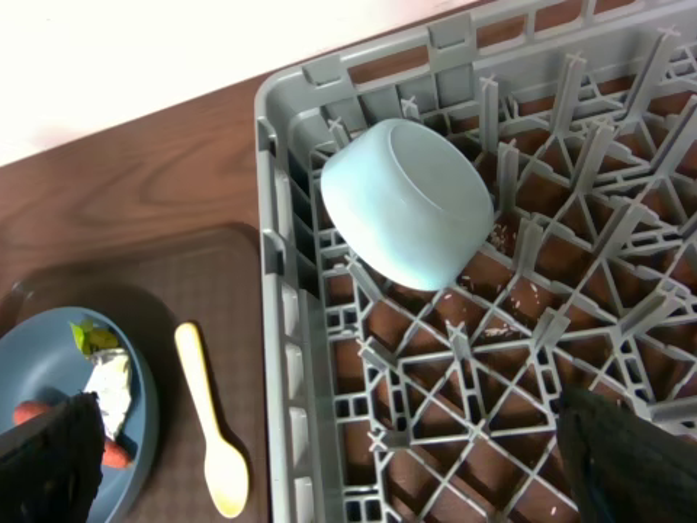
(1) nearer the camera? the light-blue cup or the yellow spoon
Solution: light-blue cup
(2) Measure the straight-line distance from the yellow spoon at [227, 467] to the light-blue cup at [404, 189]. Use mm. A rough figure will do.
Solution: 243
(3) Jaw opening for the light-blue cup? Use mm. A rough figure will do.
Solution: 103
